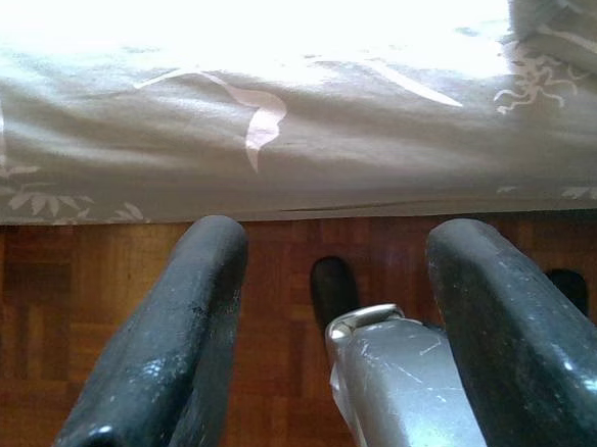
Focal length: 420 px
<question>what is distance of the spot at pixel [274, 411] to the camera
A) 0.752 m
B) 0.383 m
C) 0.537 m</question>
<answer>A</answer>
<question>what is distance of the spot at pixel [284, 295] to the camera
A) 0.214 m
B) 0.400 m
C) 0.746 m
D) 1.393 m</question>
<answer>C</answer>
<question>what is distance of the spot at pixel [388, 72] to the camera
A) 0.072 m
B) 0.163 m
C) 0.109 m
D) 0.245 m</question>
<answer>D</answer>
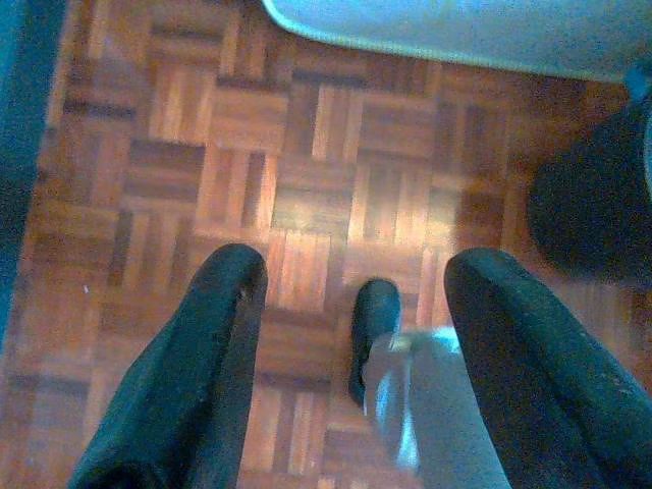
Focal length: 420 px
<question>what is distance of the spot at pixel [391, 260] to the camera
A) 0.469 m
B) 0.939 m
C) 0.664 m
D) 1.329 m</question>
<answer>C</answer>
<question>what is distance of the spot at pixel [263, 49] to the camera
A) 0.677 m
B) 0.314 m
C) 0.068 m
D) 0.146 m</question>
<answer>A</answer>
<question>what is distance of the spot at pixel [471, 256] to the camera
A) 0.050 m
B) 0.096 m</question>
<answer>B</answer>
